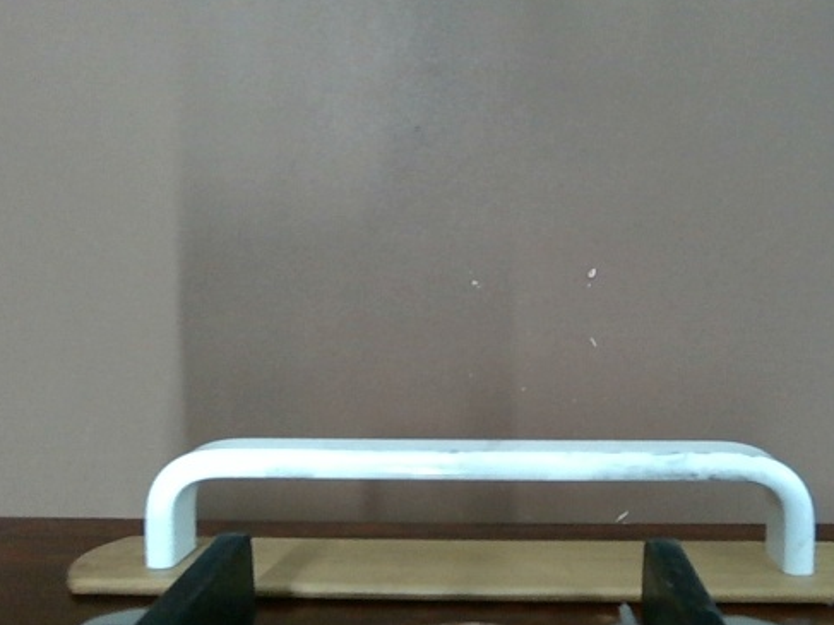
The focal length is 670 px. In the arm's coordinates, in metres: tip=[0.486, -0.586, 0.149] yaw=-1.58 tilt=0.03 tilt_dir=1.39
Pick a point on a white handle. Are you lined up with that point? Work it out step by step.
White handle: pixel (480, 461)
Where the gripper would land: (477, 425)
Offset right in the image ≈ 0.007 m
Offset up in the image ≈ 0.020 m (as if seen from straight overhead; perspective puts the point's pixel below the landing spot)
Image right, in the arm's axes = (cos(yaw), sin(yaw)) = (cos(-1.58), sin(-1.58)) = (-0.009, -1.000)
Image up, in the arm's axes = (-sin(yaw), cos(yaw)) = (1.000, -0.009)
Move = offset right × image right + offset up × image up = 0.007 × (-0.009, -1.000) + 0.020 × (1.000, -0.009) = (0.020, -0.007) m
Target = tip + move = (0.486, -0.586) + (0.020, -0.007) = (0.506, -0.593) m
Distance to move = √(0.020² + (-0.007)²) = 0.021 m
Lined up (within 0.02 m)? 0.021 ≥ 0.02, so no
